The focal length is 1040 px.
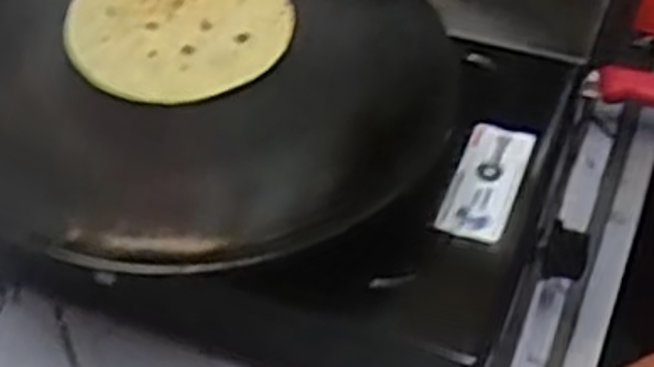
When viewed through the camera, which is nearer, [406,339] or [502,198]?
[406,339]

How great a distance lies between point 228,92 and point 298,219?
11.1 centimetres

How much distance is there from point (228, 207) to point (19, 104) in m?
0.159

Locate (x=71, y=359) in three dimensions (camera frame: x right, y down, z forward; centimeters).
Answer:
(-16.5, 11.4, 66.3)

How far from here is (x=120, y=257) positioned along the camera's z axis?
1.763ft

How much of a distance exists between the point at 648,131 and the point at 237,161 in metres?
0.374

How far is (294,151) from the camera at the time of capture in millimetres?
607

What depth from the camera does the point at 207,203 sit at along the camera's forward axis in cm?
56.7

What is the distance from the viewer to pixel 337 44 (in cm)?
67.0

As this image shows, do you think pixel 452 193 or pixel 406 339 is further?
pixel 452 193

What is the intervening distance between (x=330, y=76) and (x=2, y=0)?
21.7 centimetres

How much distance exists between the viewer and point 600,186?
78.6 centimetres

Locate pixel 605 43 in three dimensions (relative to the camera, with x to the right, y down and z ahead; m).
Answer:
(0.233, -0.118, 0.894)

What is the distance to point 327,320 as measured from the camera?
0.580 meters

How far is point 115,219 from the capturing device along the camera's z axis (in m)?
0.556

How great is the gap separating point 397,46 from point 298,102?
0.294 ft

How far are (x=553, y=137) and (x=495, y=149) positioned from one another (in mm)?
116

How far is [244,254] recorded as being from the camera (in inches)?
21.52

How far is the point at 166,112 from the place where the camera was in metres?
0.633

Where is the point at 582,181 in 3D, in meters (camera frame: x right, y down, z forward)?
(0.187, -0.001, 0.782)
